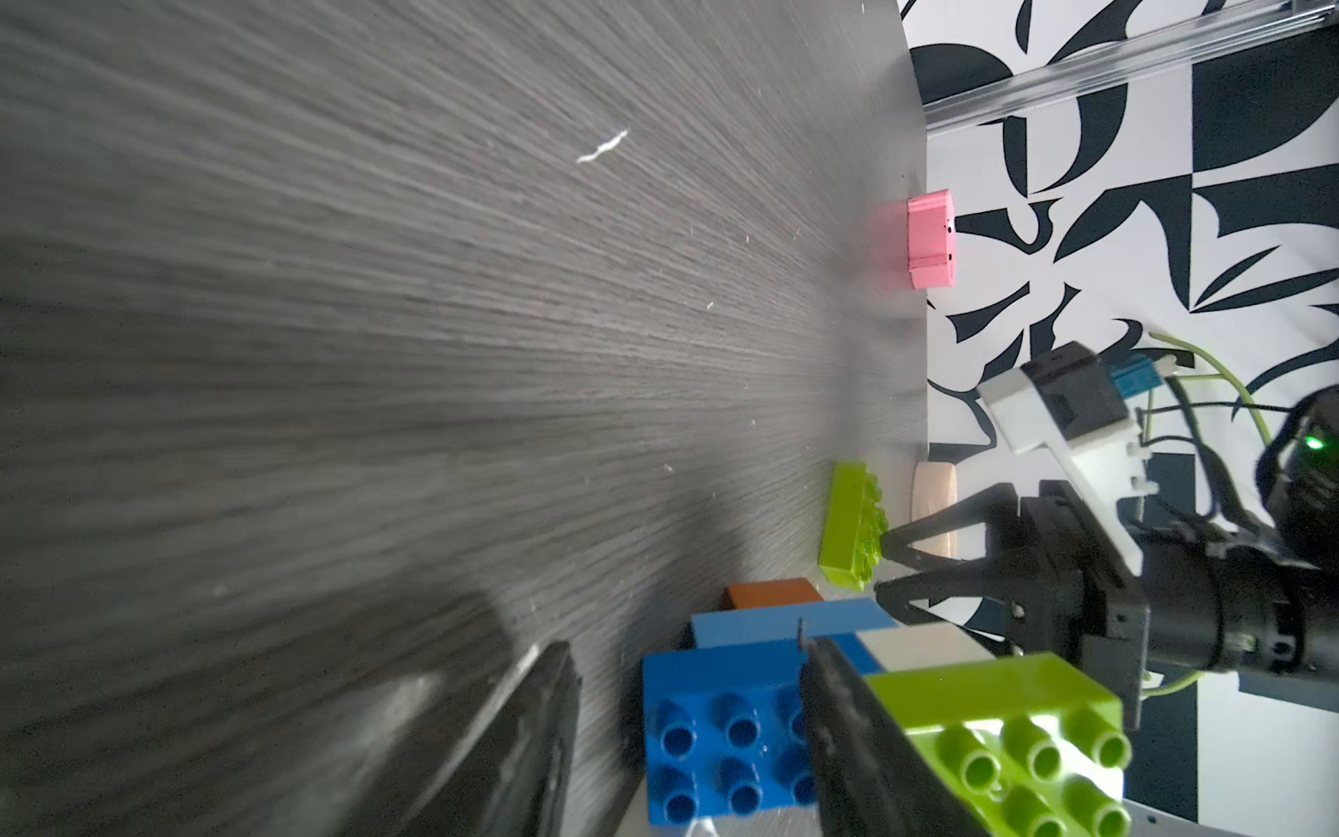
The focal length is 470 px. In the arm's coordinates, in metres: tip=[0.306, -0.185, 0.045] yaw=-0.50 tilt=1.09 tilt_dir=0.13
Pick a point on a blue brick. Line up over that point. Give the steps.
Blue brick: at (723, 730)
Where the gripper would land: (576, 635)
Error right in the picture ≈ 0.021 m
Error up in the picture ≈ -0.022 m
Picture right, in the arm's axes = (cos(yaw), sin(yaw)) = (cos(-0.50), sin(-0.50)) = (0.878, -0.479)
Picture up, in the arm's axes = (-sin(yaw), cos(yaw)) = (0.479, 0.878)
Move = error right · picture right + error up · picture up = 0.021 · (0.878, -0.479) + (-0.022) · (0.479, 0.878) = (0.008, -0.029) m
New position = tip + move = (0.306, -0.185) + (0.008, -0.029) = (0.314, -0.214) m
Distance to move = √(0.008² + (-0.029)²) = 0.030 m
Lined up already (within 0.02 m)? 0.030 ≥ 0.02, so no
